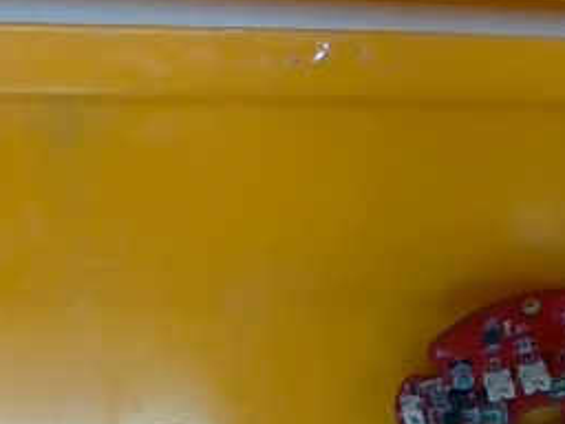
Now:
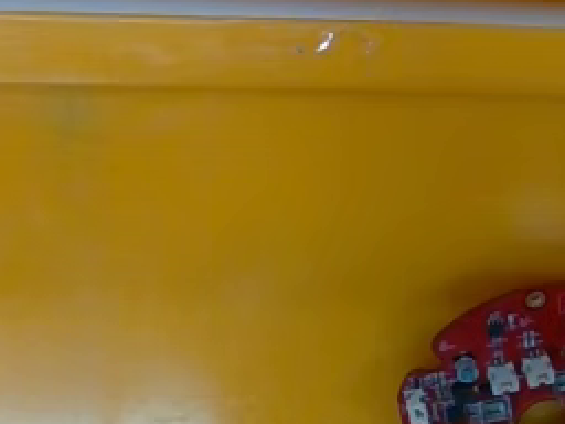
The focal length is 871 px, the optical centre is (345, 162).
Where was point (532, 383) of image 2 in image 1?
[529, 389]
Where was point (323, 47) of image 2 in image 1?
[318, 57]
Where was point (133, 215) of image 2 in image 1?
[130, 223]
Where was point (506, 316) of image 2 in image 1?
[502, 323]
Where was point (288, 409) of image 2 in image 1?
[284, 416]
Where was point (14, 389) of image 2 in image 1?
[11, 397]
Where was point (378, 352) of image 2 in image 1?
[375, 358]
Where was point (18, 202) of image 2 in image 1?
[15, 210]
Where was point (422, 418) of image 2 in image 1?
out of view
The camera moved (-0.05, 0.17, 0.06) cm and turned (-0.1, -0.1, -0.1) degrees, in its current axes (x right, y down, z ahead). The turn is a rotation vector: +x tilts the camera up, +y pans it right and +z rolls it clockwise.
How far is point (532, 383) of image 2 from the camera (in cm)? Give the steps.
In image 1: (529, 389)
Lens distortion: small
Corrected for the turn = (529, 389) rotated by (0.1, 0.1, 0.1) degrees = (530, 388)
Parallax in y = 388 - 383 = 5 px, too small to triangulate
Estimated depth ≈ 26.3 cm
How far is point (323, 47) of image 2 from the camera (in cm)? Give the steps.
In image 1: (318, 57)
Lens distortion: small
Corrected for the turn = (318, 57) rotated by (0.1, 0.1, 0.1) degrees = (320, 55)
Parallax in y = 55 - 47 = 8 px, too small to triangulate
Estimated depth ≈ 17.9 cm
